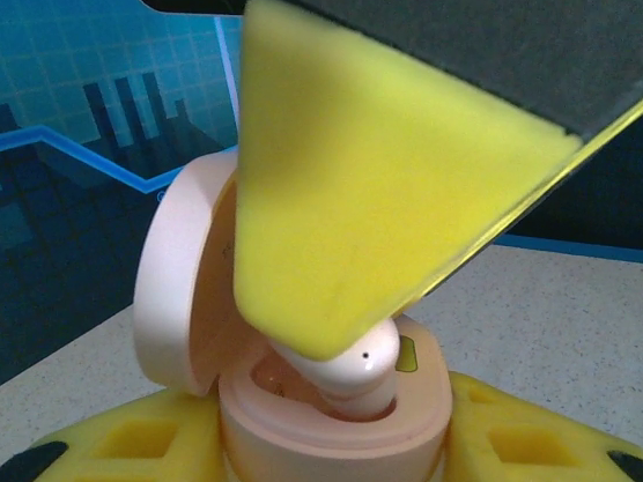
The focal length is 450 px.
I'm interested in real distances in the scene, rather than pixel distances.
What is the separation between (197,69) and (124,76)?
12.4 centimetres

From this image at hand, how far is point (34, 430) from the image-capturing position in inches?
17.43

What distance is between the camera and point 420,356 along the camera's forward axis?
8.1 cm

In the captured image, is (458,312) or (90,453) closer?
(90,453)

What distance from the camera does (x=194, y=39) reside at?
0.676 meters

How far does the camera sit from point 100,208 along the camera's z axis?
59.2 centimetres

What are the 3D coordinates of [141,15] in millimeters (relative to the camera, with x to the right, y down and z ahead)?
(-243, -305, 604)

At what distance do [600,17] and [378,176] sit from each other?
23 millimetres

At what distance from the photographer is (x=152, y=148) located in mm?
644

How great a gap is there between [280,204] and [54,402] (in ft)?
1.769

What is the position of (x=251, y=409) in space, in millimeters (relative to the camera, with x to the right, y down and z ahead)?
(-10, 24, 64)

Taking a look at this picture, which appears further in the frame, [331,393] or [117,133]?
[117,133]

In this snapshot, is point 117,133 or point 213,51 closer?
point 117,133

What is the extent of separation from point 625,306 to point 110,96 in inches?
26.13

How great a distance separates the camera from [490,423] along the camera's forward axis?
0.216 feet

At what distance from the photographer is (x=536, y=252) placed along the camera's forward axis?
0.603m

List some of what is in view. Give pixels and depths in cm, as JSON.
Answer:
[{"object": "charging case", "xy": [329, 438], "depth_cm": 5.9}, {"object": "pale earbud", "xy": [354, 366], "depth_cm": 5.5}]

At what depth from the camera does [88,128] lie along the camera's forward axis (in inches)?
22.33
